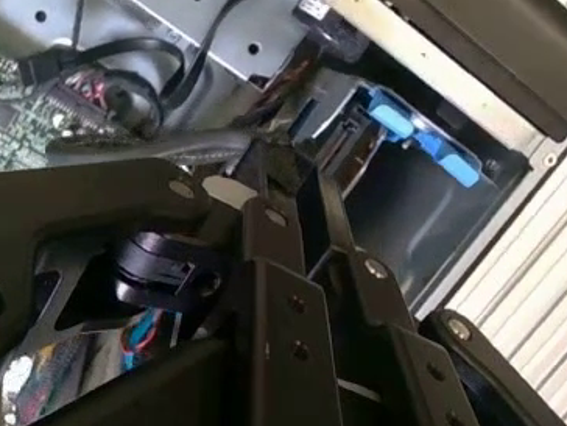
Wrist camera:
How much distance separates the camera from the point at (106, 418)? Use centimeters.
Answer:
Approx. 7 centimeters
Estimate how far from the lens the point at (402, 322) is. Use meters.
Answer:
Approx. 0.11 meters
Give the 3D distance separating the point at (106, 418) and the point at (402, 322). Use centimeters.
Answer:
Approx. 6 centimeters
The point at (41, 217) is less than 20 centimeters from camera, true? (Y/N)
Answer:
Y
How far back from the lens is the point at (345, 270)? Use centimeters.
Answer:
Approx. 12 centimeters
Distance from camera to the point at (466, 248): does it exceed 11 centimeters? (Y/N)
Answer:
Y
